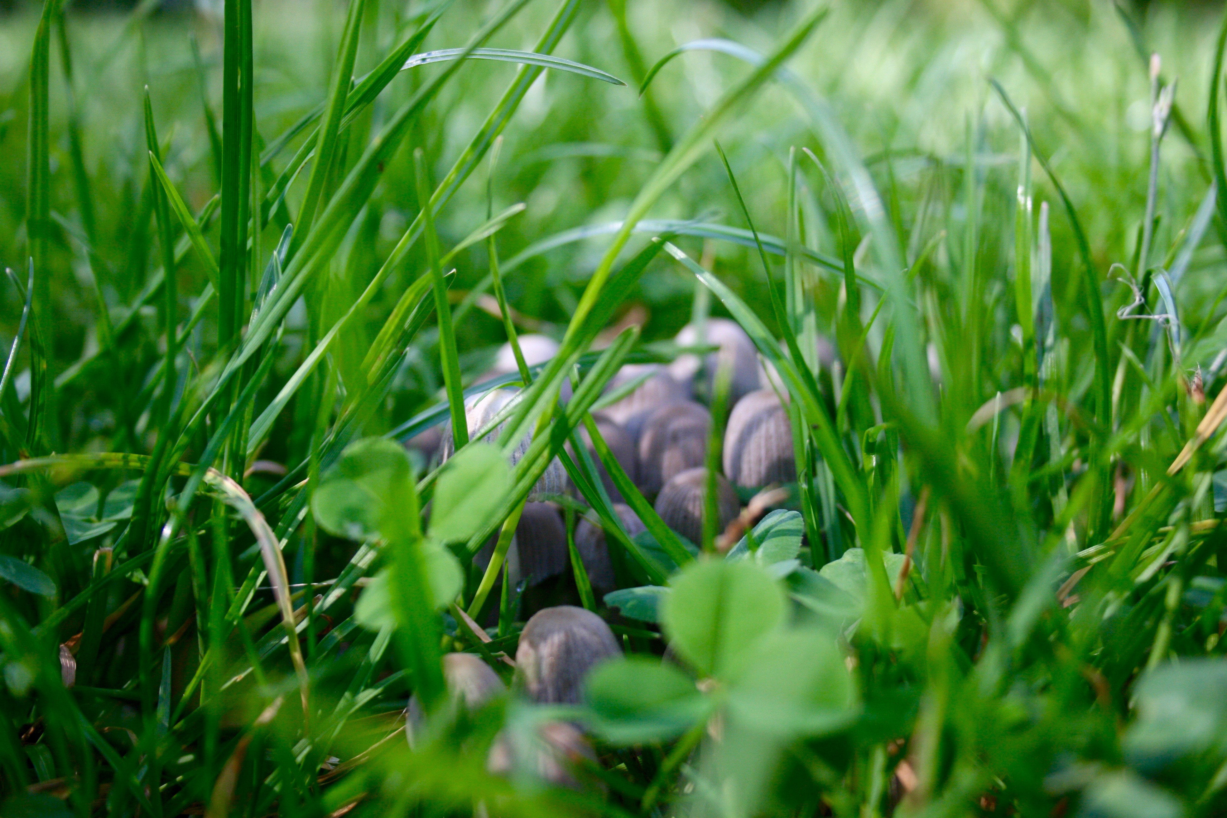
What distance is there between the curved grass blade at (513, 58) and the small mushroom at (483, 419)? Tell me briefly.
About 0.068 m.
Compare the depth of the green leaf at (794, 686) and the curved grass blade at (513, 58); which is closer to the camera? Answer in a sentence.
The green leaf is closer to the camera.
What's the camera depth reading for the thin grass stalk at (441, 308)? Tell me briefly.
Close to 0.157 m.
